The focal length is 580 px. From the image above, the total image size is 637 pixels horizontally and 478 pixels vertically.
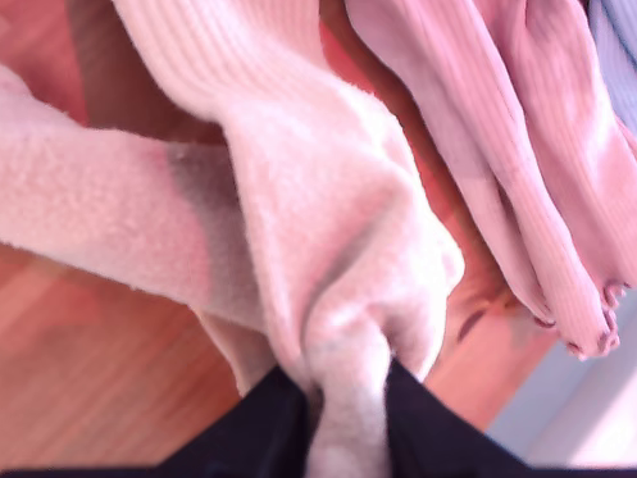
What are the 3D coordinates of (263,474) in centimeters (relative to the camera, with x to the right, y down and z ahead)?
(-0.7, 3.2, 7.9)

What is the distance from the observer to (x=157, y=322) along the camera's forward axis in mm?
181

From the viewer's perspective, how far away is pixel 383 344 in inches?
4.18

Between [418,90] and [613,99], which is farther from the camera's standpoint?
[613,99]

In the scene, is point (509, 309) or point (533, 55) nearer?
point (533, 55)

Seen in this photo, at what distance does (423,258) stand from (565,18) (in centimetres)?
12.0

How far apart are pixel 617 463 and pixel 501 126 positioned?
18.2 centimetres

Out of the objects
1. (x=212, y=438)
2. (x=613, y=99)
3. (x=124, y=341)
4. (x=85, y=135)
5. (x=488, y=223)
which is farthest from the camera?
(x=613, y=99)

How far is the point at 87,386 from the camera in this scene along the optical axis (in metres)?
0.176

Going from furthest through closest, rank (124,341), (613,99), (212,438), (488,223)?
(613,99) > (488,223) > (124,341) > (212,438)

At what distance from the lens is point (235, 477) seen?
0.228 feet

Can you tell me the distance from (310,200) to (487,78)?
0.094 m

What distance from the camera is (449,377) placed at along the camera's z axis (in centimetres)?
23.7

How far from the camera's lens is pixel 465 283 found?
23.2cm

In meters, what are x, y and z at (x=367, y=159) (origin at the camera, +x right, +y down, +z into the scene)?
(0.010, -0.016, 0.116)

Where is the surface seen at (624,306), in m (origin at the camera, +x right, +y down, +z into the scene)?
(0.147, 0.033, 0.280)

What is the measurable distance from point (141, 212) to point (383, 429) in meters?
0.065

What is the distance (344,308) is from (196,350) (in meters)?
0.099

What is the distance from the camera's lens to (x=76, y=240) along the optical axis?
0.118 metres

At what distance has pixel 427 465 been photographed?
0.260 feet

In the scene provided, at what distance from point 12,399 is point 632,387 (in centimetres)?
25.8

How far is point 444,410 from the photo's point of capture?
0.096m

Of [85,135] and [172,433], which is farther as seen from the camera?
[172,433]
